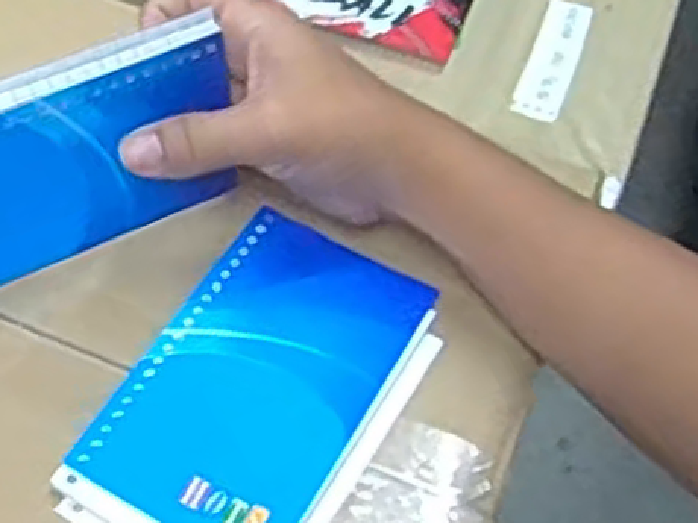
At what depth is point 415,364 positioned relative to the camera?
407mm

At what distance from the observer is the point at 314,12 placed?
0.752 meters

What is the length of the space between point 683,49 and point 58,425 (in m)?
1.815

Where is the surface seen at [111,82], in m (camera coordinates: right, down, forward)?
(-0.083, -0.063, 0.381)

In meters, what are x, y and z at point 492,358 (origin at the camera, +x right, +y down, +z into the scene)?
(0.054, 0.037, 0.414)

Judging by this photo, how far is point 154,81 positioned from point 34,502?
0.500 feet

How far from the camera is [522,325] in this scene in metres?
0.403

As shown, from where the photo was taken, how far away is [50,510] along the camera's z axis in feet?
1.214

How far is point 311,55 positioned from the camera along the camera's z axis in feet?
1.281

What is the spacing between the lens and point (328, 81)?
38.8 cm

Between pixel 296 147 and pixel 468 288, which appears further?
pixel 468 288

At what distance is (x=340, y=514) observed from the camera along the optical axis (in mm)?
380

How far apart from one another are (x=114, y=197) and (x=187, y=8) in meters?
0.076

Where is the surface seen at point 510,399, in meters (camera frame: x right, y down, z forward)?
(0.060, 0.052, 0.409)

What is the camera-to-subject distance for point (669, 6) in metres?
0.798

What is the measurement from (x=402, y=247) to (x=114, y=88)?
0.410ft

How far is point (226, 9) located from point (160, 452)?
161 mm

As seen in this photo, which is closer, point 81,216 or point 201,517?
point 201,517

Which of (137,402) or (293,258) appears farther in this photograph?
(293,258)

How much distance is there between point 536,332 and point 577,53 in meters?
0.404

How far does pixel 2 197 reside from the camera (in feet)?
1.289
